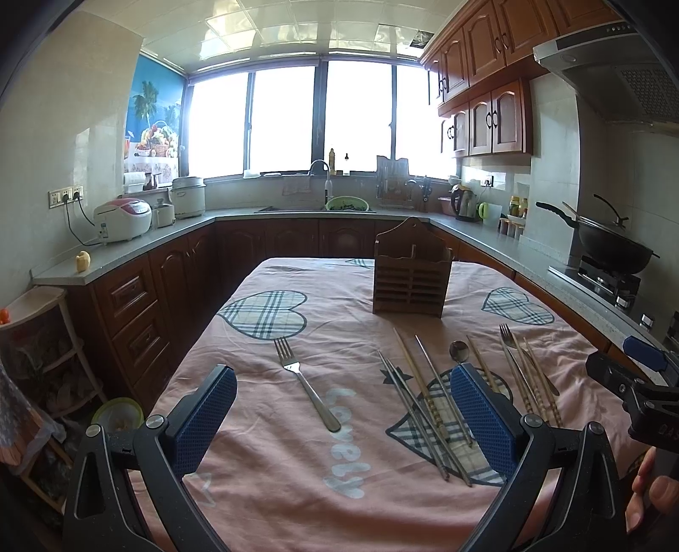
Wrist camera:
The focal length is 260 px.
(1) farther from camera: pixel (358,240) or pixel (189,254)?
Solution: pixel (358,240)
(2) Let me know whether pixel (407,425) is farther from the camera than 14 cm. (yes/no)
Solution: yes
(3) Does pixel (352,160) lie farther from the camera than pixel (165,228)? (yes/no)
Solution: yes
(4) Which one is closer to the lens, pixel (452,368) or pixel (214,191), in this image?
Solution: The closer one is pixel (452,368).
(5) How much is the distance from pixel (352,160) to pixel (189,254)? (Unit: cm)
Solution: About 156 cm apart.
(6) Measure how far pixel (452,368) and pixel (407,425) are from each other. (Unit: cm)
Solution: Roughly 13 cm in a straight line.
